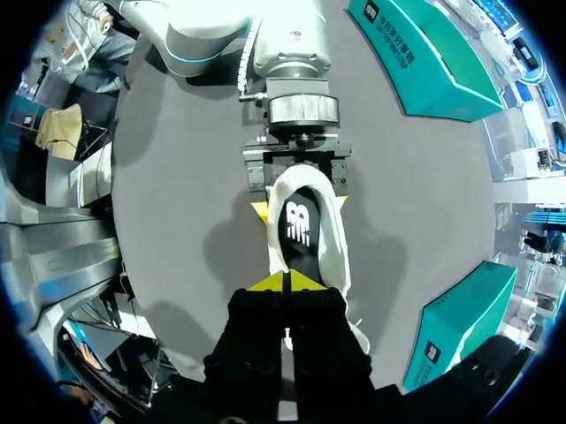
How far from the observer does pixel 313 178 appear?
0.166m

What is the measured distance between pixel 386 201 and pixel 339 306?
256 mm

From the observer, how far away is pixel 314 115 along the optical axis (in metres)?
0.136

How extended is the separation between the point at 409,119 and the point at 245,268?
404 millimetres

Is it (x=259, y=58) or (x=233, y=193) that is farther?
(x=233, y=193)

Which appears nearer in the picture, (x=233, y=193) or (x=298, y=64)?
(x=298, y=64)

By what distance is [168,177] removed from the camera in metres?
0.268

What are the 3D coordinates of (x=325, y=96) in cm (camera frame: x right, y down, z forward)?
(3.1, -8.8, 13.4)

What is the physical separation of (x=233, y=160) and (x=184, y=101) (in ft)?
0.528

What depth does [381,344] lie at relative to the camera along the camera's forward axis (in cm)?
28.2

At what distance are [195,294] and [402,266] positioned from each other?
373 millimetres

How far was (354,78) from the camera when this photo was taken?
28.1 cm

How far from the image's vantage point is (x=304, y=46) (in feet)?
0.487

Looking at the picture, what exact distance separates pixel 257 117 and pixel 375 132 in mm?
199

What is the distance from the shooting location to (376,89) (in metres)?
0.282

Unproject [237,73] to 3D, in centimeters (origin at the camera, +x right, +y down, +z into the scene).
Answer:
(-9.0, -23.6, 27.2)

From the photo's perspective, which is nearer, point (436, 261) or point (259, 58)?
point (259, 58)

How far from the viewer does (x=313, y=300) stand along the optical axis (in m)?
0.080

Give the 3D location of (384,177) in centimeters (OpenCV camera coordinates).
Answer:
(16.2, -4.3, 28.2)

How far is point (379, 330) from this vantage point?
0.282 meters

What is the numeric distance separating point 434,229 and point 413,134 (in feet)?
0.626
